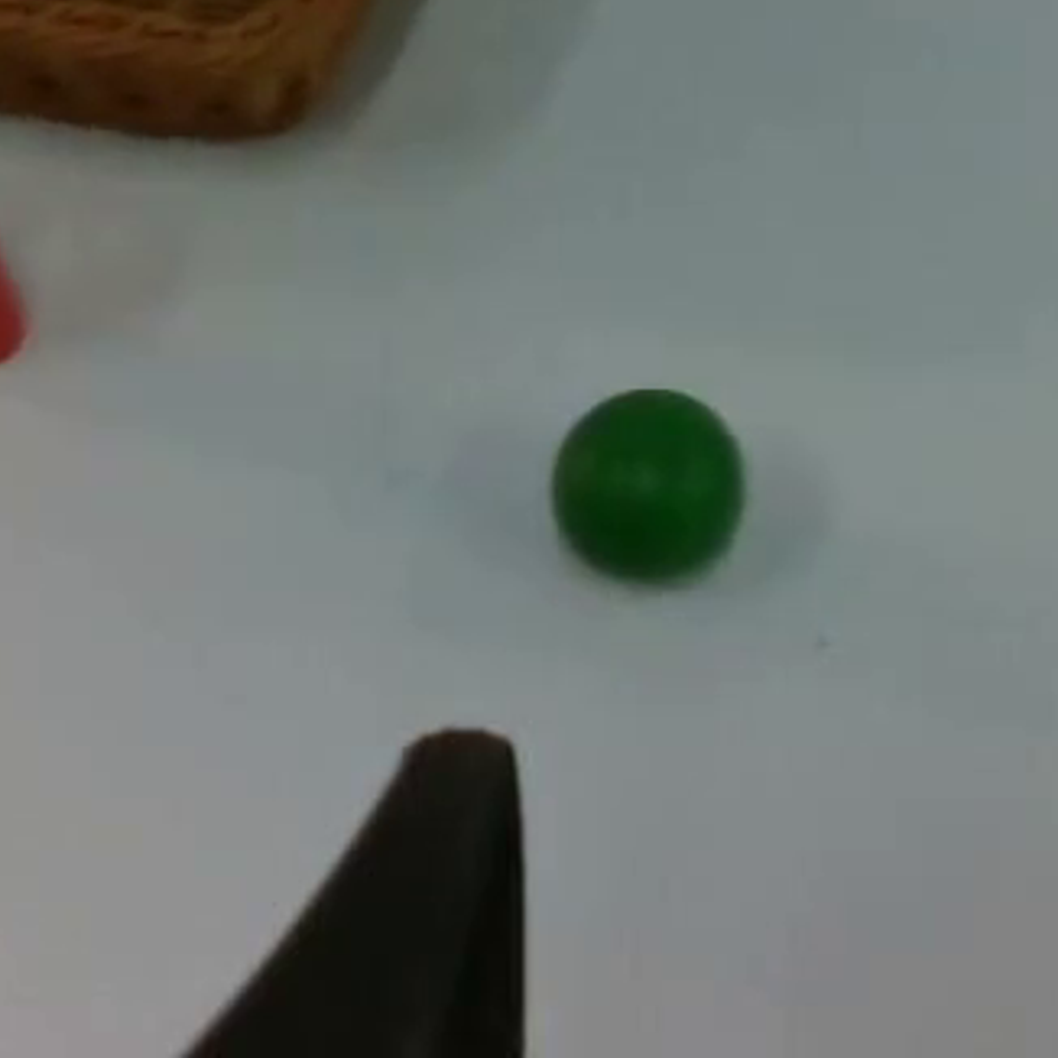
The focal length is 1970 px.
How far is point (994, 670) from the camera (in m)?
0.442
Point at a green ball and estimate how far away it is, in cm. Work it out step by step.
Pixel: (644, 485)
Edge pixels: (553, 488), (744, 488)
Size in pixels = 744 − 553 = 191 px
Actual size ≈ 4.3 cm
Depth = focal length × actual size ÷ size in pixels = 1970 × 4.3 ÷ 191 = 44.4 cm
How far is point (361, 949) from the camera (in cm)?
8.7
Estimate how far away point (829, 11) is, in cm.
58.4
